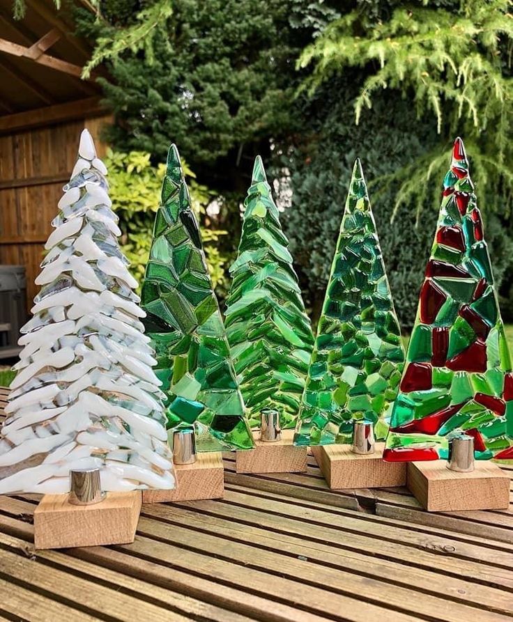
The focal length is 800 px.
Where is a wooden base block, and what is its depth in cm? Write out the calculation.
Pixel: (86, 521)
Edges: (34, 526), (139, 514)
Apparent size = sqrt((139 - 34)^2 + (526 - 514)^2) = 106 px
Physical size: about 6.4 cm
Distance = focal length * physical size / apparent size = 800 * 6.4 / 106 = 48.3 cm
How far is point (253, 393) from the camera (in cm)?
63.0
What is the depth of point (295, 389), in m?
0.64
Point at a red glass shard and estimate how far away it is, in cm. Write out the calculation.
Pixel: (430, 421)
Edges: (394, 431), (468, 400)
Apparent size = sqrt((468 - 394)^2 + (431 - 400)^2) = 80 px
Physical size: about 5.5 cm
Distance = focal length * physical size / apparent size = 800 * 5.5 / 80 = 55.0 cm
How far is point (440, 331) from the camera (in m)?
0.55
